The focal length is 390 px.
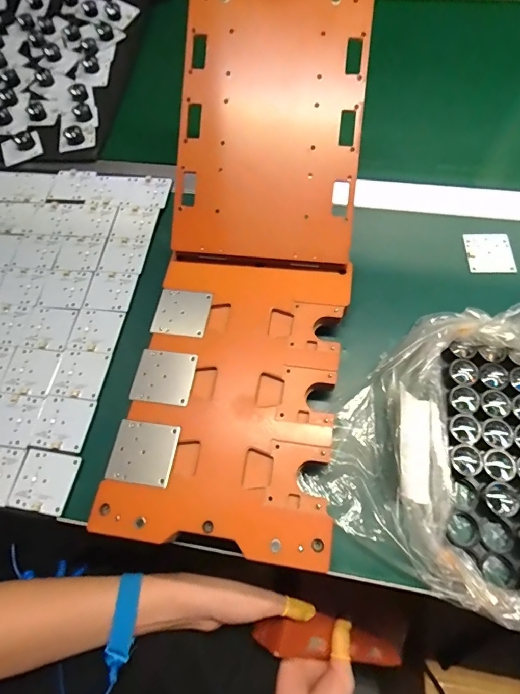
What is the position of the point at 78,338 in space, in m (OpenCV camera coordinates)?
(-0.171, -0.008, 0.375)

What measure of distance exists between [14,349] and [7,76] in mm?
420

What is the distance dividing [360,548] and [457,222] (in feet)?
1.059

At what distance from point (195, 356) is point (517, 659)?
2.117ft

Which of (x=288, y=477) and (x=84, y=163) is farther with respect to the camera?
(x=84, y=163)

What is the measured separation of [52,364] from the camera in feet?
1.210

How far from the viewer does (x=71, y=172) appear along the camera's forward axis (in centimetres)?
45.8

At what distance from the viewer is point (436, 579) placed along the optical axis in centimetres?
27.2

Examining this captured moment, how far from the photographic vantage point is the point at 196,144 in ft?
1.121

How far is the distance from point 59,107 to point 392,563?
0.624 meters

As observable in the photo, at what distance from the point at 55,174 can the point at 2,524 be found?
39.6 cm

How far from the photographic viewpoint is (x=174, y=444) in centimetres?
30.2

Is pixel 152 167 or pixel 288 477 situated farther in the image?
pixel 152 167

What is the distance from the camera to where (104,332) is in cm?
37.7

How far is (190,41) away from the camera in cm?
32.7

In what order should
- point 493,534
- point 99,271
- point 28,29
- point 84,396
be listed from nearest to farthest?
point 493,534 → point 84,396 → point 99,271 → point 28,29

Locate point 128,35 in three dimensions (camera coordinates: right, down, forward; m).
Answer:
(-0.187, -0.445, 0.545)

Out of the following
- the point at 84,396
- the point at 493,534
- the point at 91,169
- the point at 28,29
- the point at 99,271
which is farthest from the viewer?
the point at 28,29

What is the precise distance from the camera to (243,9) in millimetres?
321

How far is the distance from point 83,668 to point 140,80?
0.676m

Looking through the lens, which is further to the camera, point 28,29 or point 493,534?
point 28,29

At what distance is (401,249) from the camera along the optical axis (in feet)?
1.243

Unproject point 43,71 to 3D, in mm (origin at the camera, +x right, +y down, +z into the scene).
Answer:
(-285, -364, 511)
